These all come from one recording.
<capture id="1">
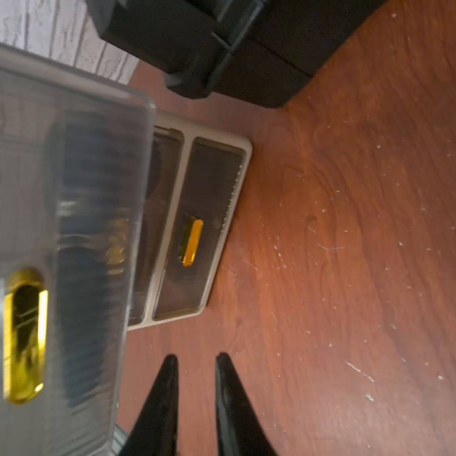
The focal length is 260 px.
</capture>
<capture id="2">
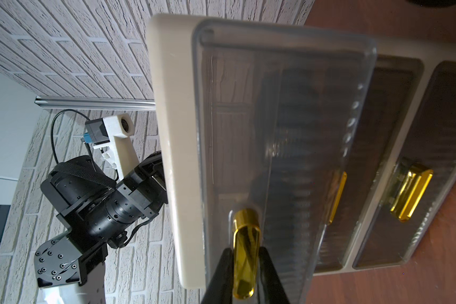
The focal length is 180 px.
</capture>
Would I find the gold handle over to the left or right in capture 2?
Right
